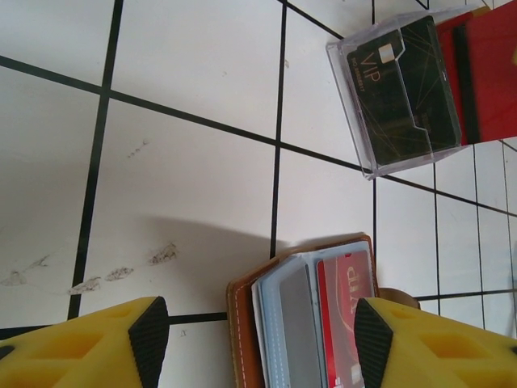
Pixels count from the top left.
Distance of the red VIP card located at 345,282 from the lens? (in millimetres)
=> about 205 millimetres
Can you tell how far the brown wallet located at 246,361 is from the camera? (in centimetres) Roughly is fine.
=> about 15 centimetres
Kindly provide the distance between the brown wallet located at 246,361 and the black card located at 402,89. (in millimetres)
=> about 199 millimetres
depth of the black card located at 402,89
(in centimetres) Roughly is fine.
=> about 22 centimetres
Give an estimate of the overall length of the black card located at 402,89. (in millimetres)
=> about 88 millimetres
